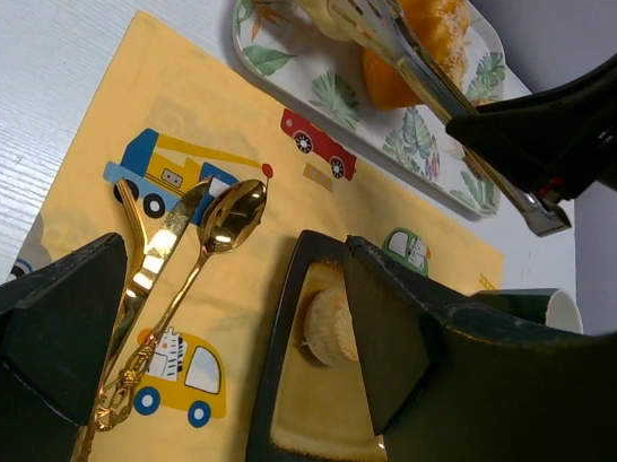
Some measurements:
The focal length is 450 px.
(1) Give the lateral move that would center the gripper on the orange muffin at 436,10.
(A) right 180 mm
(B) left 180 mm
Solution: (A)
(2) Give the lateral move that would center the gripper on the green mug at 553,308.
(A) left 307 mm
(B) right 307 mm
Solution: (B)
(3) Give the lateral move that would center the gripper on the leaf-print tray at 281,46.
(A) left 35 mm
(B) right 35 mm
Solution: (B)
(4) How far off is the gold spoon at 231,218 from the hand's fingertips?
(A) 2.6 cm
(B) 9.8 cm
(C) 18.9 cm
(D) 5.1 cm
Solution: (C)
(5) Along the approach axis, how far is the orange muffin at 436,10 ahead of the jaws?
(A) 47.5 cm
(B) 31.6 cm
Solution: (B)
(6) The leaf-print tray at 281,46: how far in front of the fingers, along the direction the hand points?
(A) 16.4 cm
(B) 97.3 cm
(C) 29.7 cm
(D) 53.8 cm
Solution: (C)
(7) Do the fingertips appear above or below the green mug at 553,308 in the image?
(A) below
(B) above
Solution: (B)
